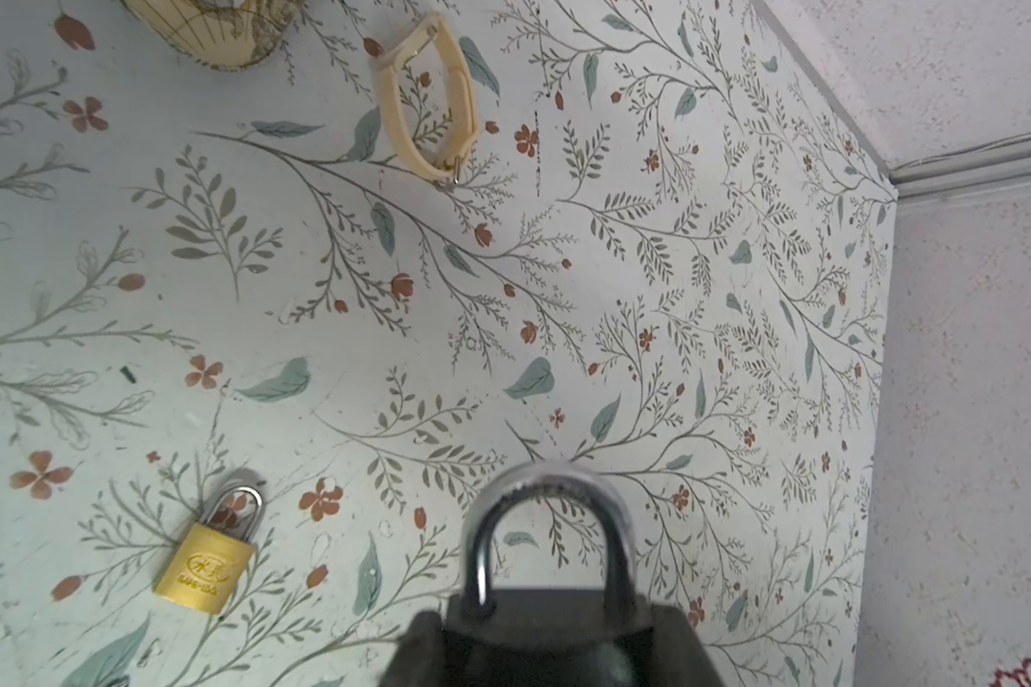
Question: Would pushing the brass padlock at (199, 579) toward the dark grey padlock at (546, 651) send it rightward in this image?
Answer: yes

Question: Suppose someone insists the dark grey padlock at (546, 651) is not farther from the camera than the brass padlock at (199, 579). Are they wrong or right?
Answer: right

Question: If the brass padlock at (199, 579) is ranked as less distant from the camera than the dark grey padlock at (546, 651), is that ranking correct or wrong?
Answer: wrong

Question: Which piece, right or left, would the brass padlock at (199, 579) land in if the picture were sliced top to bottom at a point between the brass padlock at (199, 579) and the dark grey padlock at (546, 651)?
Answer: left

